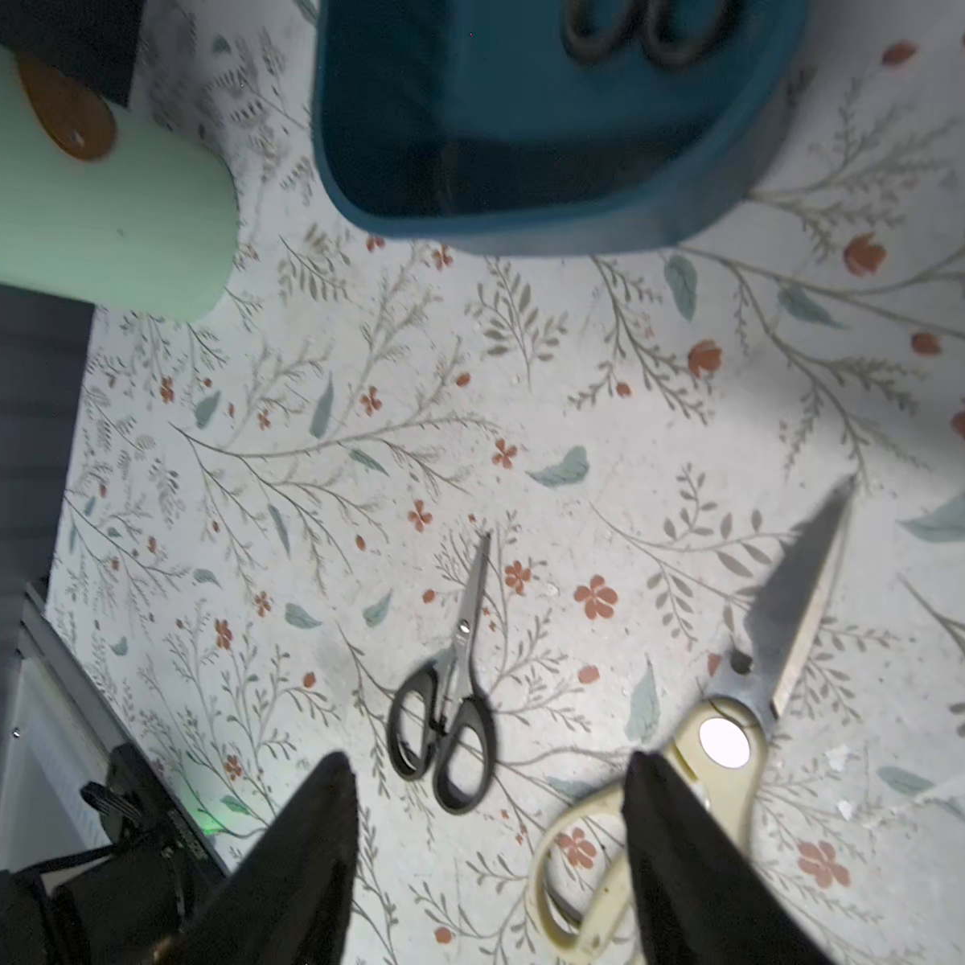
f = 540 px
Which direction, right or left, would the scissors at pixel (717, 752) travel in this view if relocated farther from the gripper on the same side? right
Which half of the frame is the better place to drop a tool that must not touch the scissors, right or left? left
